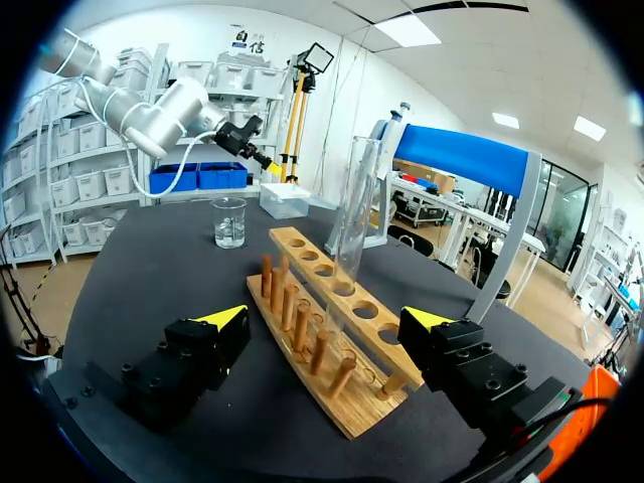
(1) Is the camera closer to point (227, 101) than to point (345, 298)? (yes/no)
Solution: no
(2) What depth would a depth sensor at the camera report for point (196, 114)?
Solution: 328 mm
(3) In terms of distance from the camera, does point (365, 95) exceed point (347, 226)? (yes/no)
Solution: yes
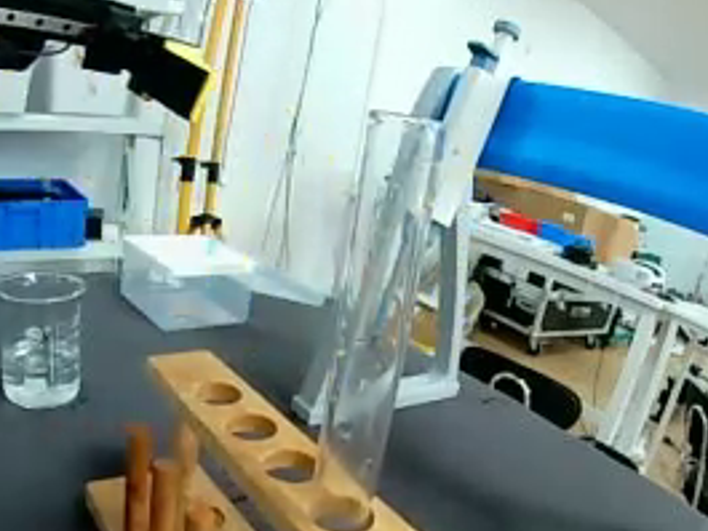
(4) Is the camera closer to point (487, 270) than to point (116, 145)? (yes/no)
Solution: no
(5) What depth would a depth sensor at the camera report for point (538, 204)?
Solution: 3225 mm
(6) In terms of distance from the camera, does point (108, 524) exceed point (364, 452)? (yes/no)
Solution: yes
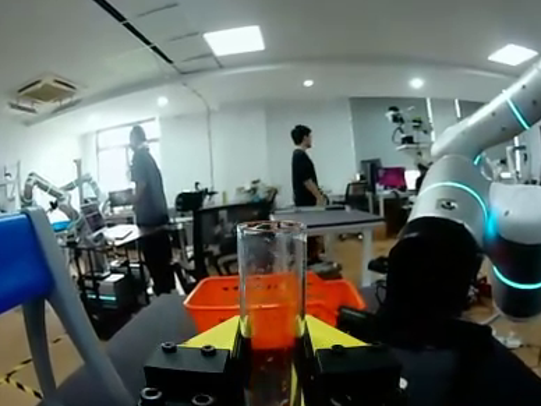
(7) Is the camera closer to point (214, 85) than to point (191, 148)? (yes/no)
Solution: yes
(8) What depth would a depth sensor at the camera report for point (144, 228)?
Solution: 2298 mm
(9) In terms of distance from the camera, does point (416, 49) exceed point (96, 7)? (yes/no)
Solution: yes
